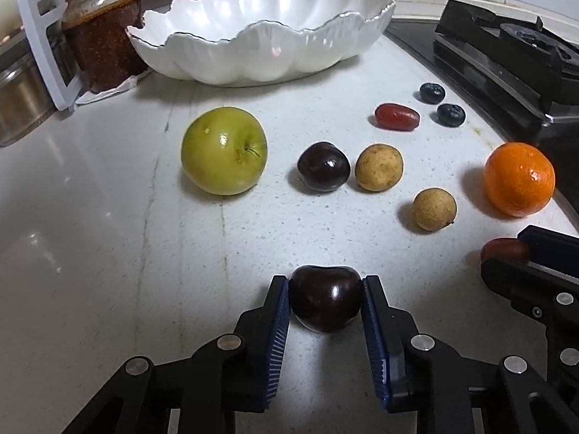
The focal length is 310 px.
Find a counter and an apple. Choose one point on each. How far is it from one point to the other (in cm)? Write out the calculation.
Counter: pixel (75, 226), depth ≈ 15.7 cm
Apple: pixel (224, 150), depth ≈ 14.4 cm
Offset across the image ≈ 12.4 cm
Depth offset = 15.7 - 14.4 = 1.3 cm
Total distance = sqrt(offset across the image^2 + depth offset^2) = sqrt(12.4^2 + 1.3^2) = 12.5 cm
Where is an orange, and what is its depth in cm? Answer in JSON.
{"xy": [519, 179], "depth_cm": 14.1}
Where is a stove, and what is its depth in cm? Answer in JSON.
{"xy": [555, 84], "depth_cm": 19.5}
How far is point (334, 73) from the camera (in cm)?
27.6
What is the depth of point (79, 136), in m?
0.229
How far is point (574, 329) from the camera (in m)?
0.069
